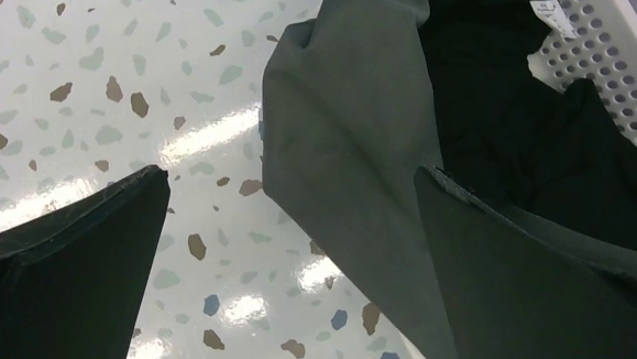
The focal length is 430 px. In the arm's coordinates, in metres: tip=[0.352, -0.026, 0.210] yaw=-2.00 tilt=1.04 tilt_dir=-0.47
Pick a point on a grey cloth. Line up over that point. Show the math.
Grey cloth: at (349, 127)
Where the gripper would land: (277, 183)
Gap right in the picture ≈ 0.038 m
Gap up in the picture ≈ 0.030 m
Picture right, in the arm's axes = (cos(yaw), sin(yaw)) = (cos(-2.00), sin(-2.00)) = (-0.416, -0.909)
Picture up, in the arm's axes = (-sin(yaw), cos(yaw)) = (0.909, -0.416)
Move = gap right × picture right + gap up × picture up = 0.038 × (-0.416, -0.909) + 0.030 × (0.909, -0.416) = (0.011, -0.047) m
Target = tip + move = (0.352, -0.026) + (0.011, -0.047) = (0.363, -0.073) m
Distance to move = √(0.011² + (-0.047)²) = 0.048 m
Already lined up (within 0.02 m)? 0.048 ≥ 0.02, so no
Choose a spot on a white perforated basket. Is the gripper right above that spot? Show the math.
White perforated basket: at (601, 55)
Where the gripper would land: (277, 183)
Gap right in the picture ≈ 0.240 m
Gap up in the picture ≈ 0.096 m
Picture right, in the arm's axes = (cos(yaw), sin(yaw)) = (cos(-2.00), sin(-2.00)) = (-0.416, -0.909)
Picture up, in the arm's axes = (-sin(yaw), cos(yaw)) = (0.909, -0.416)
Move = gap right × picture right + gap up × picture up = 0.240 × (-0.416, -0.909) + 0.096 × (0.909, -0.416) = (-0.013, -0.258) m
Target = tip + move = (0.352, -0.026) + (-0.013, -0.258) = (0.339, -0.284) m
Distance to move = √((-0.013)² + (-0.258)²) = 0.258 m
Lined up (within 0.02 m)? 0.258 ≥ 0.02, so no
